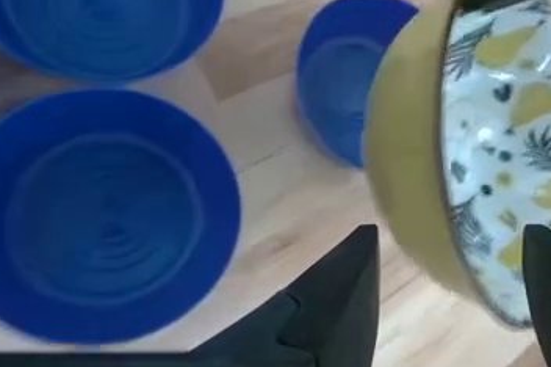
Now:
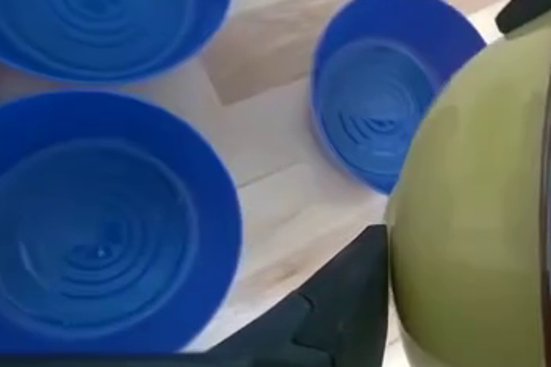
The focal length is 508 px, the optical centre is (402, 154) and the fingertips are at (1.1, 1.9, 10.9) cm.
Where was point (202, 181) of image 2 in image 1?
[204, 167]
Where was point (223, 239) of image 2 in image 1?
[224, 217]
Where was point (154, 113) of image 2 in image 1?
[159, 107]
